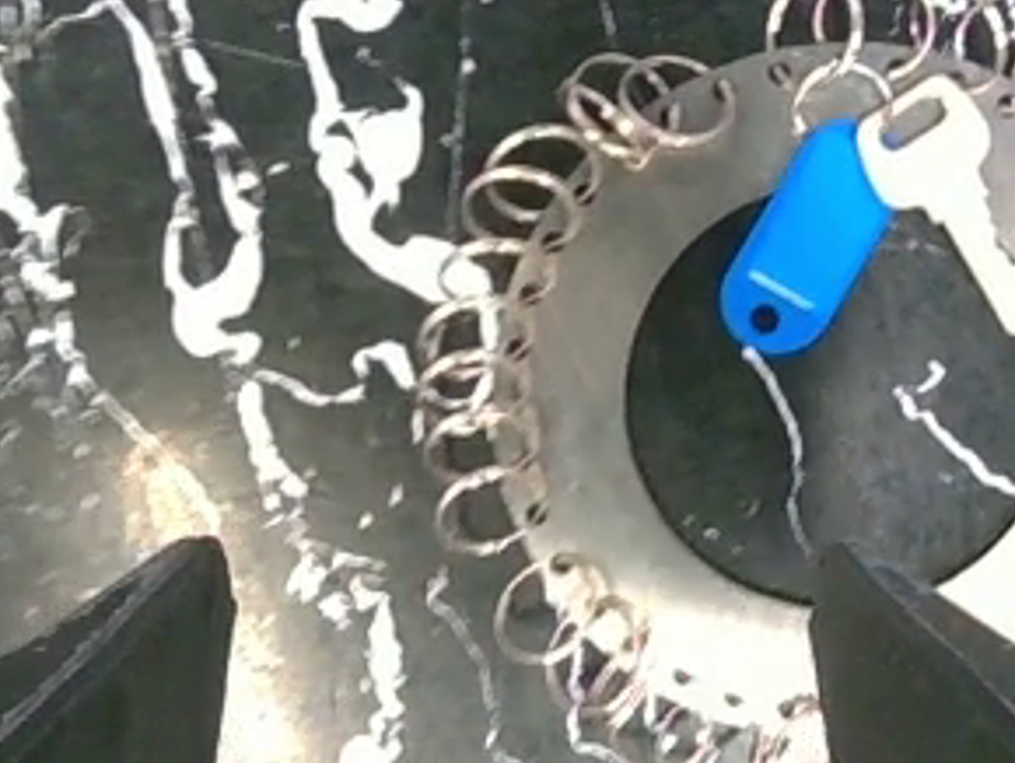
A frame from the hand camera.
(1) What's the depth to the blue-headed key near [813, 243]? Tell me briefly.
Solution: Relative to the camera, the blue-headed key near [813, 243] sits at a depth of 10 inches.
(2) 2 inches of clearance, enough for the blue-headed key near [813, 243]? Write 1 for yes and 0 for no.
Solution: 1
